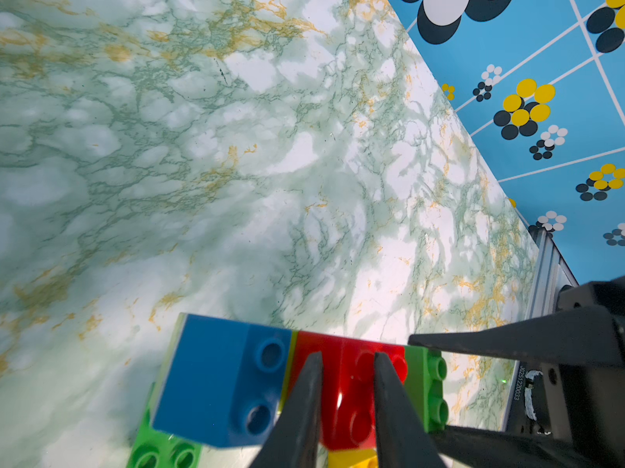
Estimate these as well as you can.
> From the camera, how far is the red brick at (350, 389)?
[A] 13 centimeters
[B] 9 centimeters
[B] 9 centimeters
